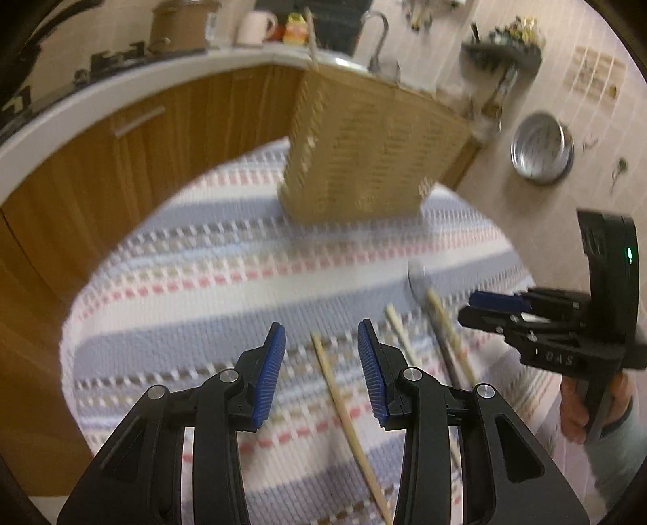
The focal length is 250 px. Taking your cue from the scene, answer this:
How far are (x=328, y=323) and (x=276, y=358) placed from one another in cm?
8.9

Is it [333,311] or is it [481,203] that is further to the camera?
[481,203]

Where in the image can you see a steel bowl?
(542,147)

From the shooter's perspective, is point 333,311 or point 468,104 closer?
point 333,311

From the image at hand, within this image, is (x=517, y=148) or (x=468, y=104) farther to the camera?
(x=468, y=104)

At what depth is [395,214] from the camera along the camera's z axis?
0.295 m

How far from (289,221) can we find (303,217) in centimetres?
1.5

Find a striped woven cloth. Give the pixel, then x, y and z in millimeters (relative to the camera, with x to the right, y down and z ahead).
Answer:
[201, 282], at (-95, 11, 178)

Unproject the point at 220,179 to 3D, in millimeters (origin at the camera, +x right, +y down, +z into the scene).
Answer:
(-115, -101, 251)

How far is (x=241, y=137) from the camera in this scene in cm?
87.5

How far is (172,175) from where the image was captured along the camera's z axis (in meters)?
0.506

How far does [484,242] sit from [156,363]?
0.437 m

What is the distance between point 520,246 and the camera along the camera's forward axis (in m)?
0.651

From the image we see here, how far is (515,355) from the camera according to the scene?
0.728 feet

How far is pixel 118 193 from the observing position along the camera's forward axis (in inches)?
12.79

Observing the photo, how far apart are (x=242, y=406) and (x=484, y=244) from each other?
39.8 cm

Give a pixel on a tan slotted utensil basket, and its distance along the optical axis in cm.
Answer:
(364,149), 18.9 cm

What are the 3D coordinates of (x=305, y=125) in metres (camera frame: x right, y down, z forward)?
(-0.016, -0.121, 0.185)

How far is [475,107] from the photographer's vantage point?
902 mm

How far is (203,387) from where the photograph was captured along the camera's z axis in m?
0.068
